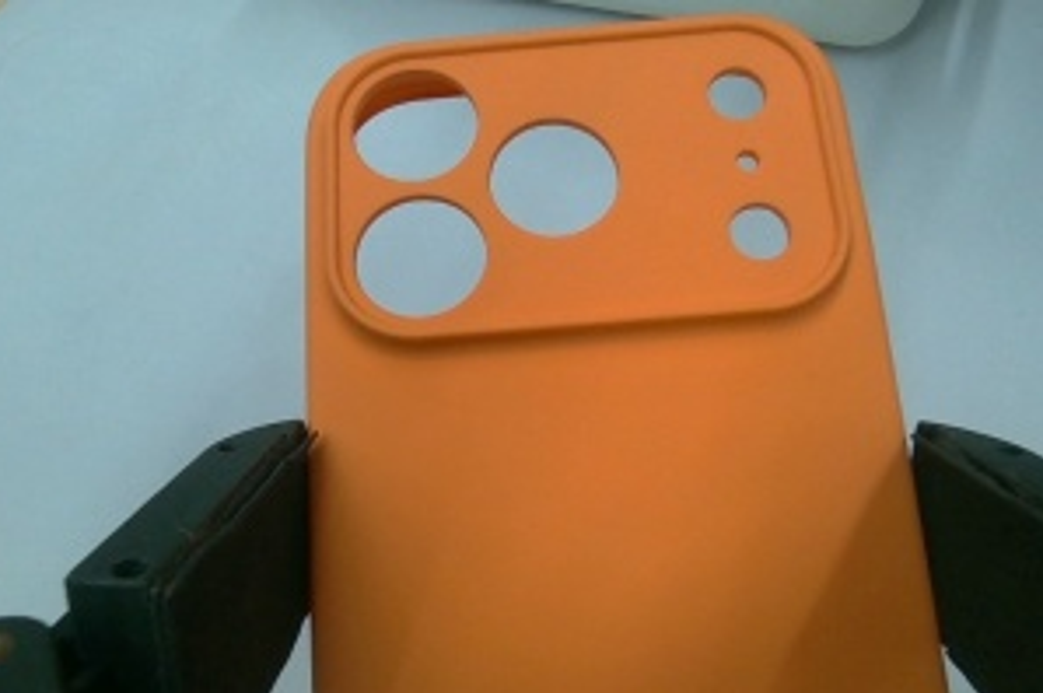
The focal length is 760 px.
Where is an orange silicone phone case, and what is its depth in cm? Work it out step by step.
Position in the image: (631, 659)
Endpoints: (319, 440), (900, 426)
Apparent size = sqrt((900 - 319)^2 + (440 - 426)^2) = 581 px
Real size: about 6.7 cm
Depth = focal length * real size / apparent size = 760 * 6.7 / 581 = 8.8 cm
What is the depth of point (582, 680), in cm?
8.2
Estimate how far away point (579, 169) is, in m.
0.26
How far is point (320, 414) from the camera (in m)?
0.09
